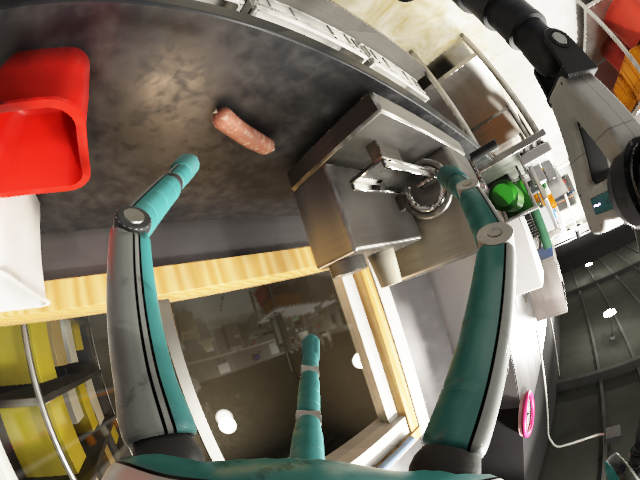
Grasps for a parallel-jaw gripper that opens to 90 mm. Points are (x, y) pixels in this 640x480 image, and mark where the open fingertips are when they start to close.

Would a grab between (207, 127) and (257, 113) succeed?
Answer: Yes

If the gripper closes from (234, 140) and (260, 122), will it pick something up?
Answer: Yes

